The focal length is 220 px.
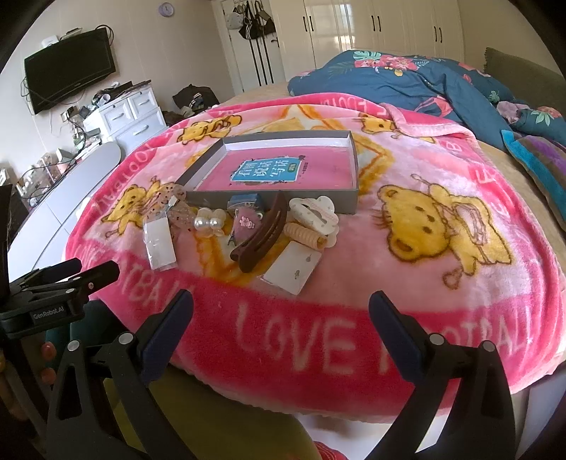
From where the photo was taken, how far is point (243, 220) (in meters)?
0.259

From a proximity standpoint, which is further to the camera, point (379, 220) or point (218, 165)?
point (218, 165)

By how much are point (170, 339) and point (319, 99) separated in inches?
28.93

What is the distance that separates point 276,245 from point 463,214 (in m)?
0.283

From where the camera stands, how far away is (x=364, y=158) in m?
0.392

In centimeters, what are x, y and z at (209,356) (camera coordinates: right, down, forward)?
(-7.1, 12.4, 18.3)

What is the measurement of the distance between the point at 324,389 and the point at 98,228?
509mm

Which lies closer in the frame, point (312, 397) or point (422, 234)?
point (312, 397)

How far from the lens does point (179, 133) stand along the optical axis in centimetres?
63.3

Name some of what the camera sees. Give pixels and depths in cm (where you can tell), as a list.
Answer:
- blanket (353, 315): 18.7 cm
- brown hair clip (262, 231): 24.9 cm
- gray box (269, 200)

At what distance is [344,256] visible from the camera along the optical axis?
23.9 centimetres

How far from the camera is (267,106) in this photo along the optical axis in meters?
0.702

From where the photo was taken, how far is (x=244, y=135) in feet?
1.565

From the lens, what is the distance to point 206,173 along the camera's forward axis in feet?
1.434

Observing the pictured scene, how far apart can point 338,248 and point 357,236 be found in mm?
32

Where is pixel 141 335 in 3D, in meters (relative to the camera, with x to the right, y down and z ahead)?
(-0.054, 0.040, 0.064)

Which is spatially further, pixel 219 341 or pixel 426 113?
pixel 426 113

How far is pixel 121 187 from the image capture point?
49.2 centimetres
